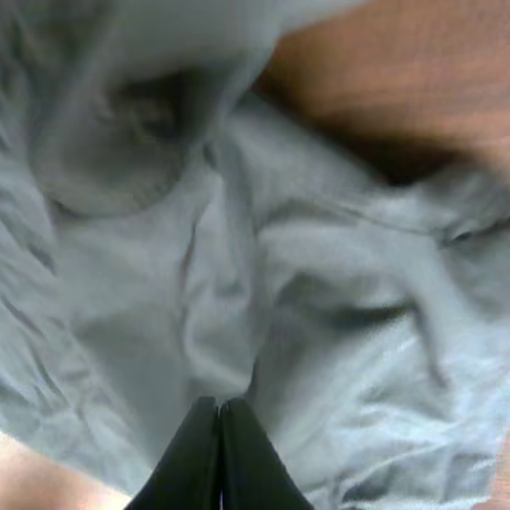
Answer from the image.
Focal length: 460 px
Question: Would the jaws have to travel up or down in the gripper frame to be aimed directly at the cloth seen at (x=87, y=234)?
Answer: Down.

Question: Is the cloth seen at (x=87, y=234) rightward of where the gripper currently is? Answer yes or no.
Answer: No.

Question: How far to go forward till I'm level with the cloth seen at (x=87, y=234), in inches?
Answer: About 6.2 in.

